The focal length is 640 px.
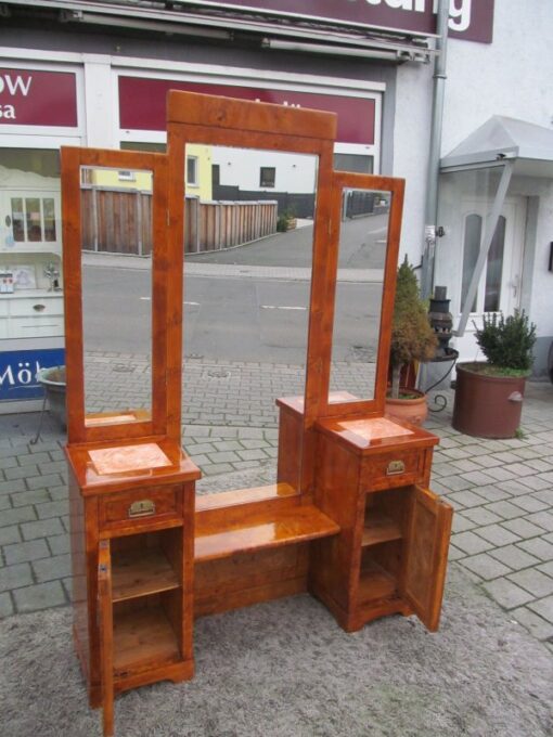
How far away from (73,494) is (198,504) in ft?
2.24

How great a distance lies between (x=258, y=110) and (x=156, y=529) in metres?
1.91

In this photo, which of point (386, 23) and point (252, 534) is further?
point (386, 23)

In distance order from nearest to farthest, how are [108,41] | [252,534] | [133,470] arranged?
[133,470]
[252,534]
[108,41]

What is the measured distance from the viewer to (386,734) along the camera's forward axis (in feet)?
8.48

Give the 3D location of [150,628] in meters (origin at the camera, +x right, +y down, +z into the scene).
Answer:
(-0.59, 1.21, 2.96)

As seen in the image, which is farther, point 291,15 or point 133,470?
point 291,15

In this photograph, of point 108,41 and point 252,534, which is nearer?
point 252,534

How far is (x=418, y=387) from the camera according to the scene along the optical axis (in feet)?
23.3

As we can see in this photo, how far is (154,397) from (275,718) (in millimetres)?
1485

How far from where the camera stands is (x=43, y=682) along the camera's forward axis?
9.18 ft

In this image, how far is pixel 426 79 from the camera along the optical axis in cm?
689

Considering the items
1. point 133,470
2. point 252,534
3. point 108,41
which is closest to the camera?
point 133,470

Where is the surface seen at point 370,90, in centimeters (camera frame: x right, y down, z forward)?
(98, -291, 665)

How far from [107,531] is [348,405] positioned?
154cm

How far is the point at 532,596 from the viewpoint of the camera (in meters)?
3.58

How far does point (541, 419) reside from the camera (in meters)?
6.95

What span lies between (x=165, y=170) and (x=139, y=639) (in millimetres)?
2092

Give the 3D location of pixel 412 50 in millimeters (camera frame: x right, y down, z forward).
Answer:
(1369, -3201, 6395)

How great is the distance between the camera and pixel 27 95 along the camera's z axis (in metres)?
5.70

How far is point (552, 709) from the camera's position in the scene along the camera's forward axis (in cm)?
275

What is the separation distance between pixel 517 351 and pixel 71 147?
4865 mm

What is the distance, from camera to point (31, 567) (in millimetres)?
3686
